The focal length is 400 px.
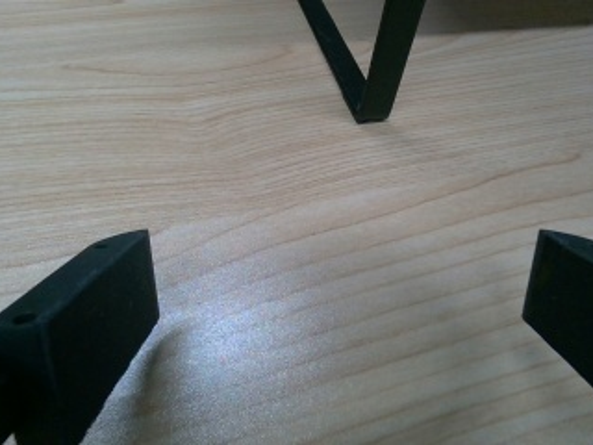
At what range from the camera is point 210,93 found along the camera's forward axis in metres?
0.25

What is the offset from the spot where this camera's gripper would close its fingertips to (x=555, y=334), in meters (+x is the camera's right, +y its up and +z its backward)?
(0.051, -0.019, 0.019)

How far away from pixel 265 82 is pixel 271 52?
0.116 ft

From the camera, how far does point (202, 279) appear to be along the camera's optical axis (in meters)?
0.17

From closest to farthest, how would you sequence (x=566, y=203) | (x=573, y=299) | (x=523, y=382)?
(x=573, y=299), (x=523, y=382), (x=566, y=203)

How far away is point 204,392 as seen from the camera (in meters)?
0.14

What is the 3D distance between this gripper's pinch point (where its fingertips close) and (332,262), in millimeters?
66

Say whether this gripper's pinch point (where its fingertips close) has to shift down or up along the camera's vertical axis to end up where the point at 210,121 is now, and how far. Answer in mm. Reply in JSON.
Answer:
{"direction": "up", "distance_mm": 65}

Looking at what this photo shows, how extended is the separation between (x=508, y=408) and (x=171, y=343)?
12.7 cm

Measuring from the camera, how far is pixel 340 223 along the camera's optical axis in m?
0.19

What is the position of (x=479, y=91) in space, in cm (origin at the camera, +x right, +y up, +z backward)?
(12.2, 8.7, -26.7)

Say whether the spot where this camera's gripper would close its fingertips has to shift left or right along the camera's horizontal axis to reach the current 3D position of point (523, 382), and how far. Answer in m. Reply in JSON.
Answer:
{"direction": "right", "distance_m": 0.076}

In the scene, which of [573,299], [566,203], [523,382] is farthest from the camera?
[566,203]

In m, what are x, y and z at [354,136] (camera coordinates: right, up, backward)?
(0.033, 0.049, -0.231)

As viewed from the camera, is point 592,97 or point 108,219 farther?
point 592,97

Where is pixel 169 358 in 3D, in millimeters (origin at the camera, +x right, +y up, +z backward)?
(-47, -50, -148)

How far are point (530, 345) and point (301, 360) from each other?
93 mm

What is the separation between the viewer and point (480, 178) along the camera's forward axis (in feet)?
0.71

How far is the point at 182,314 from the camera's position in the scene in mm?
159

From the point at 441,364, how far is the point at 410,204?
0.261ft

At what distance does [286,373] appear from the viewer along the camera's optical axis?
5.83 inches

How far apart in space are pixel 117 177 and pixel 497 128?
219 mm

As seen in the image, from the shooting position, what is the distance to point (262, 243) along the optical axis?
18.2 centimetres

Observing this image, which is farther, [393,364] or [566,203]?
[566,203]

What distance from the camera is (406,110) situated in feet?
0.81

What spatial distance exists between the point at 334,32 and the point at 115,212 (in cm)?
19.8
